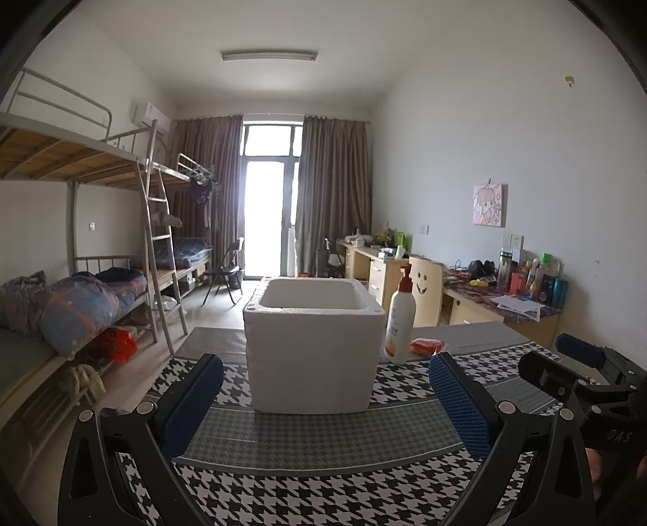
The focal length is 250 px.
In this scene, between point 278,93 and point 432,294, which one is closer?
point 432,294

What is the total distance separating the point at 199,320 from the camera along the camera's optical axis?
7.561ft

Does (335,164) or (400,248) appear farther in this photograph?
(335,164)

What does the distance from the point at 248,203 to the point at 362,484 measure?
4.021m

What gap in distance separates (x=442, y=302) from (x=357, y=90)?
3466 mm

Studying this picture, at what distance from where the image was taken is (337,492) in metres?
0.196

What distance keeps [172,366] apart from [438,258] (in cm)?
220.3

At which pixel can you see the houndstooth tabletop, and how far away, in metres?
(323, 486), 0.205 metres

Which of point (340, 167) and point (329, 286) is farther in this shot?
point (340, 167)

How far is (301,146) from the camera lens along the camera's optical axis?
137.67 inches

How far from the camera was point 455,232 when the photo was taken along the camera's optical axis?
73.07 inches

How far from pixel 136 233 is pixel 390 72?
409.3cm

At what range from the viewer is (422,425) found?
297 millimetres

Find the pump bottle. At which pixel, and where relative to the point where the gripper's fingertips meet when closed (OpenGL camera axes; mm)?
(400, 320), offset (141, -38, -324)

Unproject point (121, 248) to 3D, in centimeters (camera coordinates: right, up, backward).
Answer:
(-256.8, 42.0, -234.5)

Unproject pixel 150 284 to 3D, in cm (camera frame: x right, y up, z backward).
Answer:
(-146.6, -1.9, -171.6)

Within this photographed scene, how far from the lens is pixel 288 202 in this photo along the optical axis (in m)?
3.827

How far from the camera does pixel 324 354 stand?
298 mm

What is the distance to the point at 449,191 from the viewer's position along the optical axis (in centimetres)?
187.5
